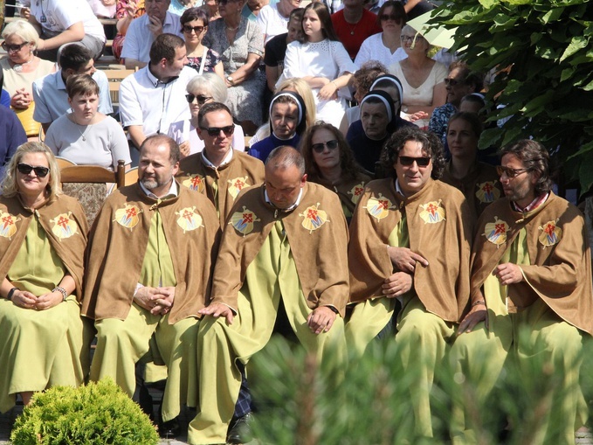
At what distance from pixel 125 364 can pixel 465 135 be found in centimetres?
313

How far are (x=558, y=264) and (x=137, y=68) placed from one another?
379 inches

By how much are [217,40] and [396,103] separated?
5394mm

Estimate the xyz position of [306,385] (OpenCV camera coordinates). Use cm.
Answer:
(1, 20, 223)

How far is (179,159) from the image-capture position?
13698 millimetres

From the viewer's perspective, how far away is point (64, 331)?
1153cm

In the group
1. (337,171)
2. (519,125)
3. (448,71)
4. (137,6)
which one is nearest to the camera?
(519,125)

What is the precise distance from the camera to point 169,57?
655 inches

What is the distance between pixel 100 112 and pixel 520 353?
14.5 m

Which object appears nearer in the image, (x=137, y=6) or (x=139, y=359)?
(x=139, y=359)

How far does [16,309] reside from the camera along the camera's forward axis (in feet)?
37.9

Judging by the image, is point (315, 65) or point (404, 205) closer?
point (404, 205)

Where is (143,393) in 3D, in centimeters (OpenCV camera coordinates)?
(-101, 113, 1218)

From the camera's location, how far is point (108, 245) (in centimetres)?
1227

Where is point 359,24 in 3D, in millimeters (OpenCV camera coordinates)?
(664, -2093, 19567)

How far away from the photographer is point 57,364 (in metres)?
11.5

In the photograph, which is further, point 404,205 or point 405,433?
point 404,205

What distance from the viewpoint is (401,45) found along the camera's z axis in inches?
718

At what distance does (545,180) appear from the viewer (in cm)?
1137

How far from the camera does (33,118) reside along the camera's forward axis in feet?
56.5

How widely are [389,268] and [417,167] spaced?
2.45ft

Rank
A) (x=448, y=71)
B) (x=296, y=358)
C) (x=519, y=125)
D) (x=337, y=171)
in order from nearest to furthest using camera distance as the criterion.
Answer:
1. (x=296, y=358)
2. (x=519, y=125)
3. (x=337, y=171)
4. (x=448, y=71)

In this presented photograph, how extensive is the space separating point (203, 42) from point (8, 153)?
4.38 m
